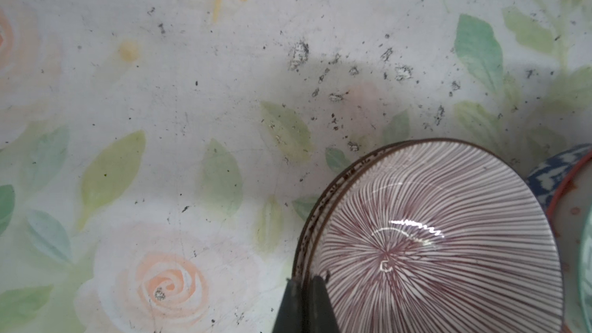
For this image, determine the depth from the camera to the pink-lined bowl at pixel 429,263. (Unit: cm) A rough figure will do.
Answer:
Relative to the camera, the pink-lined bowl at pixel 429,263 sits at a depth of 14 centimetres.
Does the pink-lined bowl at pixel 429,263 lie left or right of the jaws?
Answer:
The side of the gripper that the pink-lined bowl at pixel 429,263 is on is the right.
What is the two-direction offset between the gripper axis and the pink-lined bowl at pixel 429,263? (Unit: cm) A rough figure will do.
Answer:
The in-plane displacement from the gripper axis to the pink-lined bowl at pixel 429,263 amounts to 7 centimetres to the right and 3 centimetres down.
